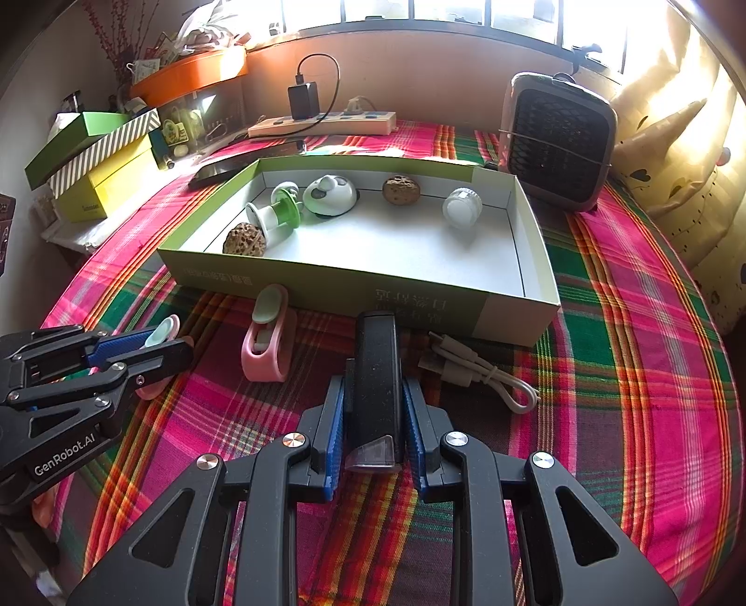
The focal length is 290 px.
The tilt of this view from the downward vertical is 41 deg.
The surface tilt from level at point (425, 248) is 2 deg.
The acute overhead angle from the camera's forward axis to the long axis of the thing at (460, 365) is 63 deg.
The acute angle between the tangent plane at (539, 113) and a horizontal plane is 84 deg.
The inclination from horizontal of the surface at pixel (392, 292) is 88 deg.
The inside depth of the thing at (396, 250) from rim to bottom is 1.4 inches.
